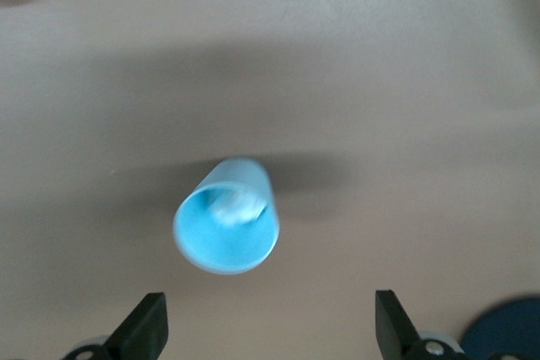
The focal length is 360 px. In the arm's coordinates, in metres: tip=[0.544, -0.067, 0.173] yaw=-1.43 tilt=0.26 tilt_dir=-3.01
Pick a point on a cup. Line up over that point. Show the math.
Cup: at (226, 222)
Where the gripper would land: (282, 159)
Gap right in the picture ≈ -0.054 m
Gap up in the picture ≈ -0.058 m
Picture right, in the arm's axes = (cos(yaw), sin(yaw)) = (cos(-1.43), sin(-1.43)) = (0.140, -0.990)
Picture up, in the arm's axes = (-sin(yaw), cos(yaw)) = (0.990, 0.140)
Move = gap right · picture right + gap up · picture up = -0.054 · (0.140, -0.990) + (-0.058) · (0.990, 0.140) = (-0.065, 0.045) m
New position = tip + move = (0.544, -0.067) + (-0.065, 0.045) = (0.479, -0.022) m
Length of the move = √((-0.065)² + 0.045²) = 0.079 m
Lined up to begin with (within 0.02 m)? 0.079 ≥ 0.02, so no
